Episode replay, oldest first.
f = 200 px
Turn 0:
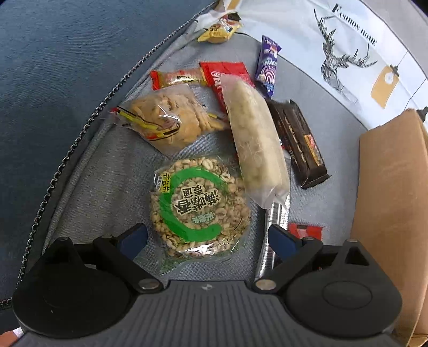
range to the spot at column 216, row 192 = 14.7cm
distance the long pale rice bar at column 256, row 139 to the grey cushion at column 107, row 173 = 13.2cm
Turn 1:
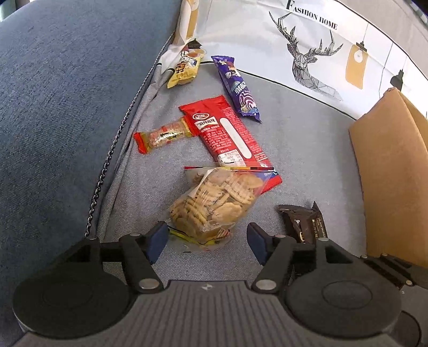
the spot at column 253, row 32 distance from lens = 32.3cm
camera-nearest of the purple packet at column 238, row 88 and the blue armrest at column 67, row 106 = the blue armrest
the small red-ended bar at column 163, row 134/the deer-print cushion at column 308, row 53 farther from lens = the deer-print cushion
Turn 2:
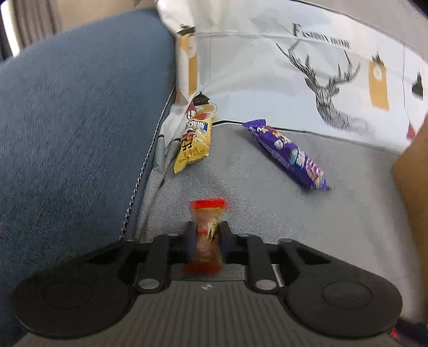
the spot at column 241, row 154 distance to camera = 22.5cm
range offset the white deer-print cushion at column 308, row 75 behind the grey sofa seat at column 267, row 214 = 12.3cm
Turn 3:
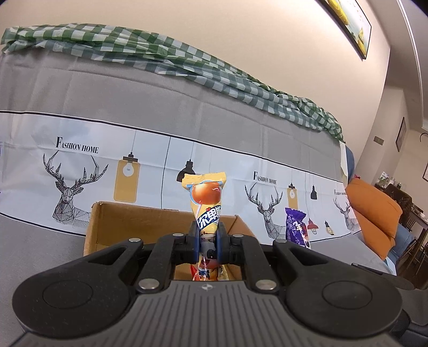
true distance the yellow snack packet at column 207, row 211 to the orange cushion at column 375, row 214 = 121.6cm
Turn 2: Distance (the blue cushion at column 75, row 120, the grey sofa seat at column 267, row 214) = 16.9cm
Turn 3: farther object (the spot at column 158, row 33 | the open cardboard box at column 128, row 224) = the spot at column 158, row 33
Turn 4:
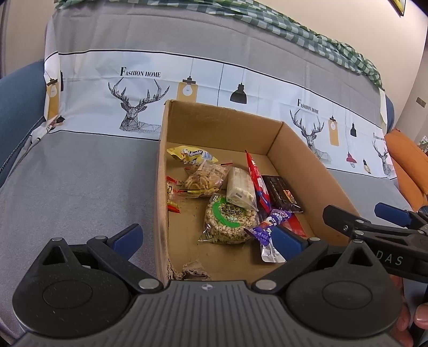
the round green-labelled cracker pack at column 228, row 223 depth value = 28.0cm
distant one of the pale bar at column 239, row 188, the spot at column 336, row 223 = the pale bar at column 239, row 188
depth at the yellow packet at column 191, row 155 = 35.8cm
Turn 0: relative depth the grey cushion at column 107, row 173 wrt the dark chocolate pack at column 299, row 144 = -5.6cm
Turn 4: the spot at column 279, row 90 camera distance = 63.2cm
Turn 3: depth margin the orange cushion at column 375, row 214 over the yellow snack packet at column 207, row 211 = 69.9cm
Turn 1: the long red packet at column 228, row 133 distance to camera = 22.6cm
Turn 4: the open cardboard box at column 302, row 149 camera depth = 38.7cm
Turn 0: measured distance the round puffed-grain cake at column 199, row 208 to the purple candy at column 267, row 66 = 21.1cm
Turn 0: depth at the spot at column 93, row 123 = 14.1cm
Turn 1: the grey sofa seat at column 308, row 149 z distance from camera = 25.2cm
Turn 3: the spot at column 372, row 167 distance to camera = 206.4cm
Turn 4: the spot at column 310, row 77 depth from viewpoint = 64.6cm
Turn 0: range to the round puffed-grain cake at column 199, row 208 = 14.4cm
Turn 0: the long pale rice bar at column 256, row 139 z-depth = 15.6cm
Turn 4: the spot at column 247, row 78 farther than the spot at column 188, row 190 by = 27.3cm
